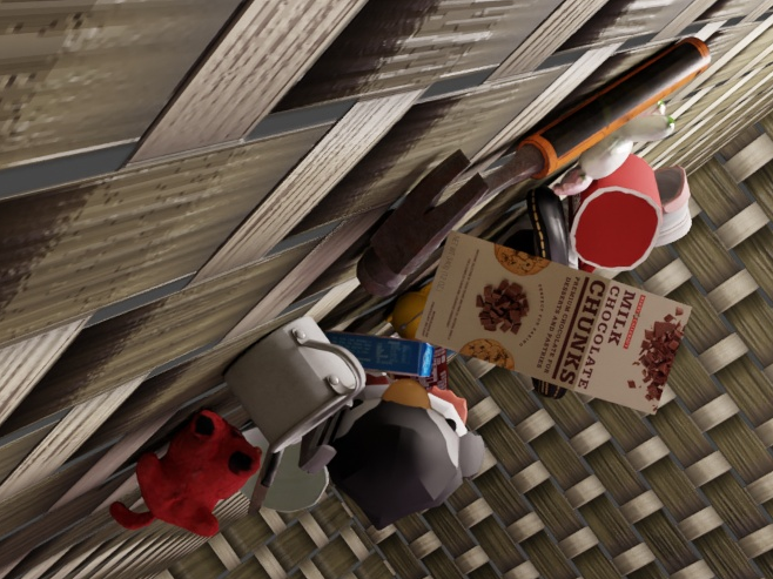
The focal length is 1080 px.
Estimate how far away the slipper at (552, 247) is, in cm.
106.8
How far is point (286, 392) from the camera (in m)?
0.75
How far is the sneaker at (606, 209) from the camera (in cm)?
113.2
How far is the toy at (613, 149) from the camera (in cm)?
95.5
